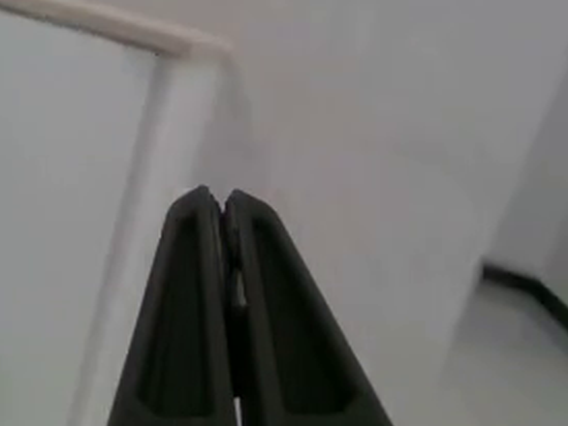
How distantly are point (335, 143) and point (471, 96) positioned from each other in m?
0.261

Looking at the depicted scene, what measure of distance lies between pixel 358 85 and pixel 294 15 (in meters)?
0.179

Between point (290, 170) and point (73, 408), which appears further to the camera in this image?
point (290, 170)

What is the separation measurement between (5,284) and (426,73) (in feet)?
2.899

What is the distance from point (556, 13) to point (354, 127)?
1.308 feet

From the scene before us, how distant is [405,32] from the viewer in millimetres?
1301

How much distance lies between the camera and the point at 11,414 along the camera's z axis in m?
0.793

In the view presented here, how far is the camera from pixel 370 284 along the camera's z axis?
4.659 feet

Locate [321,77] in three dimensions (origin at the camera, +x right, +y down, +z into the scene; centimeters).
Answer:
(6.4, -25.5, 132.0)

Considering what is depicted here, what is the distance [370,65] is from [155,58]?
2.256 feet

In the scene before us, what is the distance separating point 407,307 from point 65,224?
0.872m

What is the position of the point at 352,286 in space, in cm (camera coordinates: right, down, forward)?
(13.2, 15.4, 142.2)

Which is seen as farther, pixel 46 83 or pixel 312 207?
pixel 312 207

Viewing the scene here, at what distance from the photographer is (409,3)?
1.289 m

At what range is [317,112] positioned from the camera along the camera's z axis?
4.382 feet

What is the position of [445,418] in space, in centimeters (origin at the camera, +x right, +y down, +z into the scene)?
(38.6, 51.1, 172.6)

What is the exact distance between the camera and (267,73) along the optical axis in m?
1.317

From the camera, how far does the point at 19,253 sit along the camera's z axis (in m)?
0.745

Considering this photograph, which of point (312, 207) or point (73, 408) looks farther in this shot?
point (312, 207)

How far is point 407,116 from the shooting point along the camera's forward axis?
4.387 feet

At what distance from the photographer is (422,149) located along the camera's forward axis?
1.352 meters
